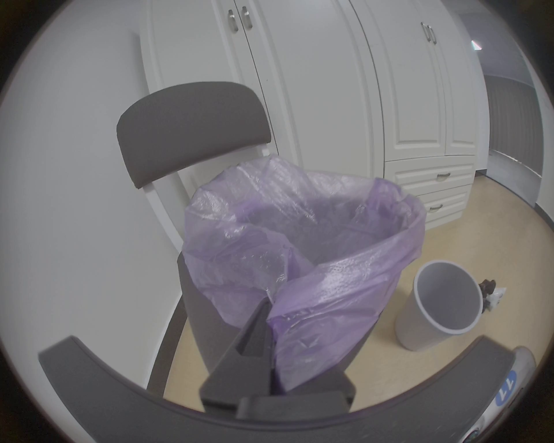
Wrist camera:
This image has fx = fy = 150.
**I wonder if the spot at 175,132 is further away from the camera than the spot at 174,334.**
no

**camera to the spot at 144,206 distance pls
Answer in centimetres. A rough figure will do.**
About 53 cm.

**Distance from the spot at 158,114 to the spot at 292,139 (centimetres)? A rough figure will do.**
About 39 cm.

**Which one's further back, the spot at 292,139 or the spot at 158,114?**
The spot at 292,139, I'd say.

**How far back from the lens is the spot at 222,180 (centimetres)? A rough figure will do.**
I'd say 22 cm.

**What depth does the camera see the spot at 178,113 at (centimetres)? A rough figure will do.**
Roughly 25 cm.

